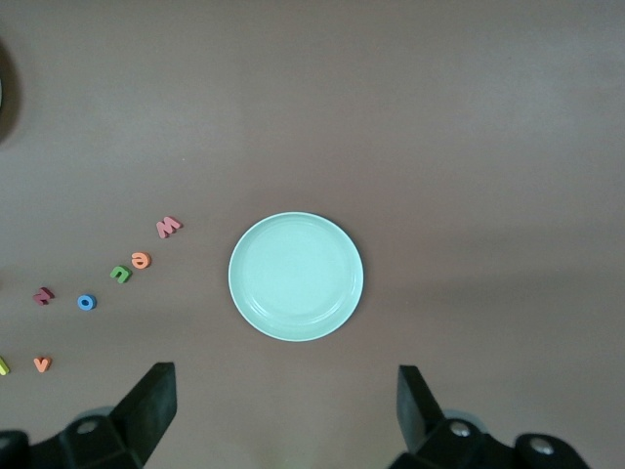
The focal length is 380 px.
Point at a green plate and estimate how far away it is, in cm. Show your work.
Location: (296, 277)
Endpoints: (229, 277), (363, 277)
Size in pixels = 363 - 229 = 134 px
Physical size ≈ 19.8 cm
Distance = focal length × physical size / size in pixels = 380 × 19.8 / 134 = 56.1 cm
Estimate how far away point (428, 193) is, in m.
0.55
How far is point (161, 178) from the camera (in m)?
0.56
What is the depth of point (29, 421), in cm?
64.3
